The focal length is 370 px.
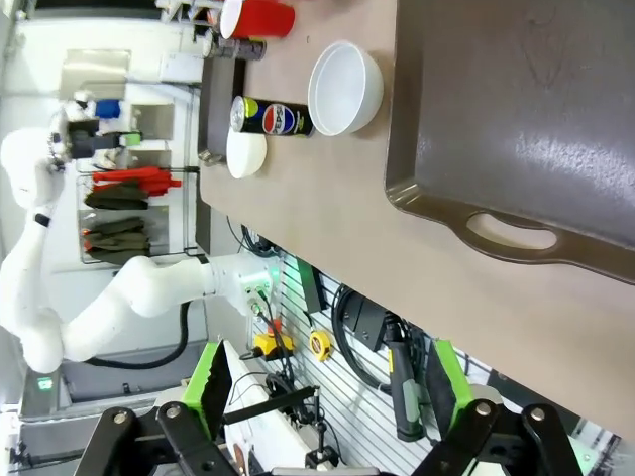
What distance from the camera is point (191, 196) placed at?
14.451 ft

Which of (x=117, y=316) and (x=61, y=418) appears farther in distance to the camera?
(x=61, y=418)

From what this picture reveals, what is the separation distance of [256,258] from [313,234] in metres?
0.489

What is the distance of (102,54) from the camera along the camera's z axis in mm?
3330

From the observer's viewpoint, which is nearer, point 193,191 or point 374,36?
point 374,36

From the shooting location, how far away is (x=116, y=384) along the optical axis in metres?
4.312

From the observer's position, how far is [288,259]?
93.1 centimetres

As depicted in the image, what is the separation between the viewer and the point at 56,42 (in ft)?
9.821

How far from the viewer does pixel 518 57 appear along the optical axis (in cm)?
25.0

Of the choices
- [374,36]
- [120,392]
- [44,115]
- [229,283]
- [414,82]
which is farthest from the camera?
[120,392]

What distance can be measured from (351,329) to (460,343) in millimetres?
384

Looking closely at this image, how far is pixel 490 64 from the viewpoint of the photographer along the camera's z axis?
0.903ft

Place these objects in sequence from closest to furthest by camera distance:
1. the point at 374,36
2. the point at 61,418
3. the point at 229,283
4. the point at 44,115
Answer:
the point at 374,36 < the point at 229,283 < the point at 61,418 < the point at 44,115

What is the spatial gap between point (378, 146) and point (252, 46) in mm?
402

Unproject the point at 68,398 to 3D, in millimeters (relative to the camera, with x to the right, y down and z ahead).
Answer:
(-3451, 2203, 3874)

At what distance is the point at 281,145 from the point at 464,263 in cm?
40.3

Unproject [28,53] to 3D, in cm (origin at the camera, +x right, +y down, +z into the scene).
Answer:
(-328.9, -212.2, 283.6)

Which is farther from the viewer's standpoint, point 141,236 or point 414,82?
point 141,236

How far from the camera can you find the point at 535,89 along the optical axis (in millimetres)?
243

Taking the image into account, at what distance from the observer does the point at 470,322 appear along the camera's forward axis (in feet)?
1.061

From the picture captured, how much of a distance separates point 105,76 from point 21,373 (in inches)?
146.67

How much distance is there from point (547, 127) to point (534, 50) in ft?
0.220

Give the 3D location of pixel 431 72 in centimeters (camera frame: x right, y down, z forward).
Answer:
(11.6, -16.9, 33.4)
